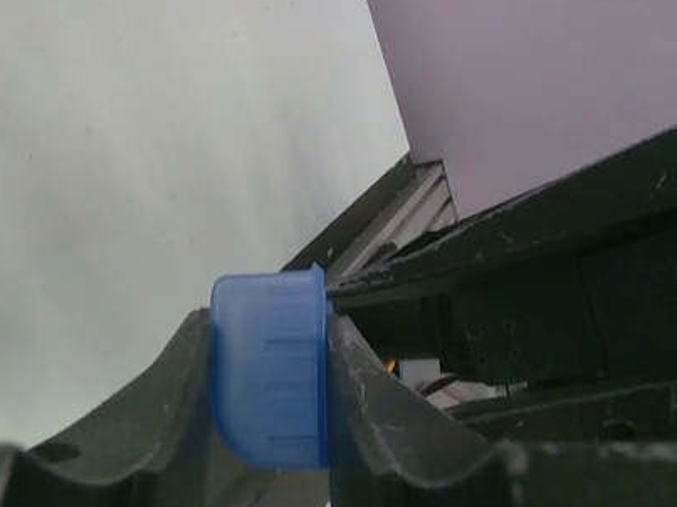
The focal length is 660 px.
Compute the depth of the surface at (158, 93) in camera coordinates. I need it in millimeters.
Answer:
about 371 mm
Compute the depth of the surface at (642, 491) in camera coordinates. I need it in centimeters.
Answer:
about 3.4 cm
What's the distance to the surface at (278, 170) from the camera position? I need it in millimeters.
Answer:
about 476 mm
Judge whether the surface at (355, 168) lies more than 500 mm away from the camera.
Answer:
yes
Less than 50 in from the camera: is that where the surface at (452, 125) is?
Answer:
yes
